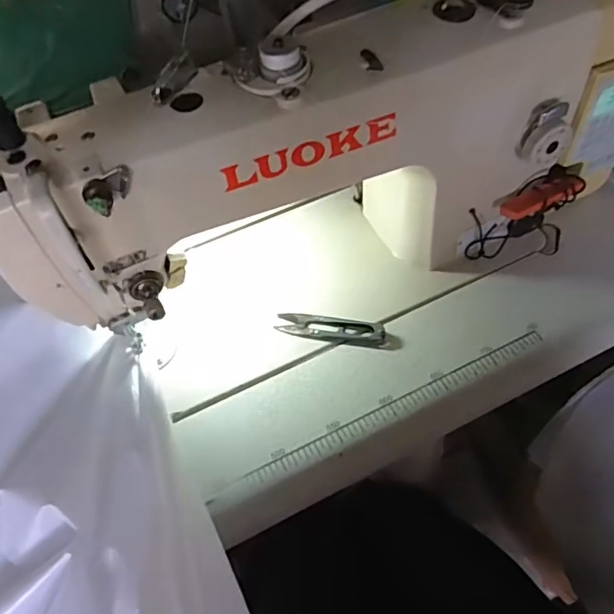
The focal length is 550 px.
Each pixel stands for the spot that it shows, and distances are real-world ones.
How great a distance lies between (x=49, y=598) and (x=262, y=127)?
0.34m

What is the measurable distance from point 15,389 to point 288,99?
325 mm

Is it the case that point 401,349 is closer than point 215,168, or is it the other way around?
point 215,168

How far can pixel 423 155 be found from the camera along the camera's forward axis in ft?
1.40

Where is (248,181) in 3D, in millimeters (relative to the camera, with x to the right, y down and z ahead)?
(-39, -84, 372)

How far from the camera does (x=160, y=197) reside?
14.13 inches

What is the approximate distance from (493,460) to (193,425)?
831 millimetres

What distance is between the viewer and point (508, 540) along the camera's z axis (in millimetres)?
1080

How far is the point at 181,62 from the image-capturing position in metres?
0.39

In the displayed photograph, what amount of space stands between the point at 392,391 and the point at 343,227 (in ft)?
0.66

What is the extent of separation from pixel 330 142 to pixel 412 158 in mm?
81

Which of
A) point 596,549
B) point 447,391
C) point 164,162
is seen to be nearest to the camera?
point 164,162

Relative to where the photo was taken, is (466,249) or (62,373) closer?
(62,373)

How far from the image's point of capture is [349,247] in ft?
1.91

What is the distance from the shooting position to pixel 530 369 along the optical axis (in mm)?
501

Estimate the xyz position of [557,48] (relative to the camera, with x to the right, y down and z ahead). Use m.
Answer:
(0.186, -0.191, 0.408)

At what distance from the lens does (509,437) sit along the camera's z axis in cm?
105.1

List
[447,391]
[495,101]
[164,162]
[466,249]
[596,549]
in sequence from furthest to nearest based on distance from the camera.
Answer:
[596,549], [466,249], [447,391], [495,101], [164,162]

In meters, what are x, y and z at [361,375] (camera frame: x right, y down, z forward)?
(0.049, 0.061, 0.483)

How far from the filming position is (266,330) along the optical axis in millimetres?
541

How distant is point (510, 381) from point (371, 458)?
5.89 inches

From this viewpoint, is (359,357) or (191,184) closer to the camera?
(191,184)

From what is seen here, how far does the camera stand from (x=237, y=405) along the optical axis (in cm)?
47.3
